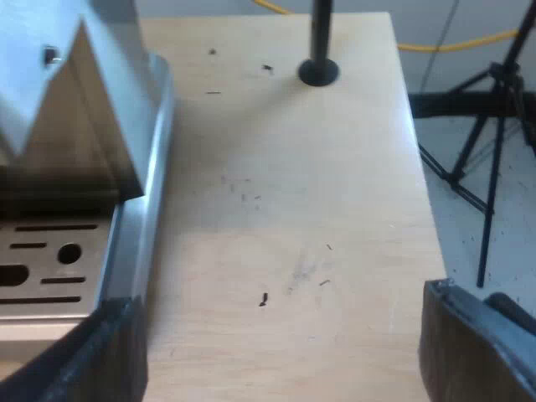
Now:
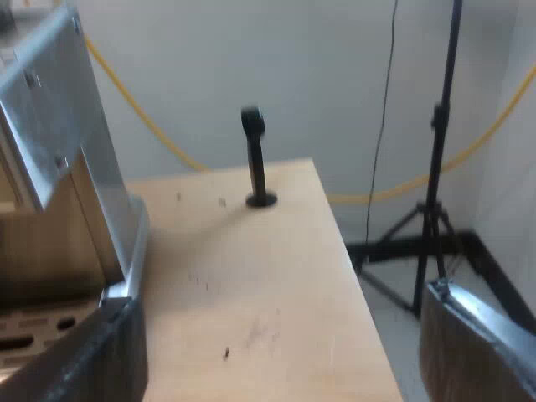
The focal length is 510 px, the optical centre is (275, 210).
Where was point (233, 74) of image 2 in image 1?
out of view
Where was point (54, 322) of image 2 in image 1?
[54, 249]
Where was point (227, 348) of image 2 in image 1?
[264, 294]
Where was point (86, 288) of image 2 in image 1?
[93, 200]
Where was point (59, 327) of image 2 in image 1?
[62, 257]
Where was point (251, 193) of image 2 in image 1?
[308, 61]
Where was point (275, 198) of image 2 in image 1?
[337, 71]
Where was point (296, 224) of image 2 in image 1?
[361, 117]
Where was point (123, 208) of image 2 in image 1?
[140, 91]
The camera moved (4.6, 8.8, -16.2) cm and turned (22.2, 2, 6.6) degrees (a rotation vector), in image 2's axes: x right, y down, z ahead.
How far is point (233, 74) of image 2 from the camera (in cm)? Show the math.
In image 1: out of view, so can't triangulate
Estimated depth: about 126.1 cm
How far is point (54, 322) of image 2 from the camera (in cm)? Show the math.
In image 1: (54, 249)
Lens distortion: small
Without the rotation = (54, 249) rotated by (-22.2, -2, -6.6) degrees = (22, 499)
Shift in y = 499 - 322 = 177 px
Pixels from centre = 499 - 210 = 289 px
Depth = (focal length * move down - pixels from centre * move ahead) / shift = (510 * 8.8 - 289 * (-16.2)) / 177 = (4488 - (-4681.8)) / 177 = 9169.8 / 177 = 51.8 cm
